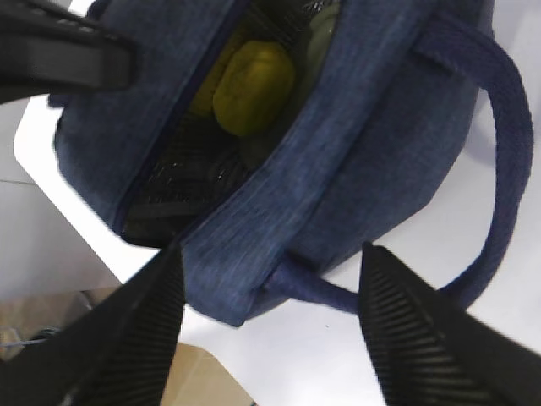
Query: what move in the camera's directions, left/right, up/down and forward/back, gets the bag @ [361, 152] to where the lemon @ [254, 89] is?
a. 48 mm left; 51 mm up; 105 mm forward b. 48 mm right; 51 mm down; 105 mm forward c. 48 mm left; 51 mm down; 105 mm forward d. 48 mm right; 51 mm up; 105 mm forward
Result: a. 48 mm left; 51 mm up; 105 mm forward
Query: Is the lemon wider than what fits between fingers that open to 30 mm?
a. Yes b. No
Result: a. Yes
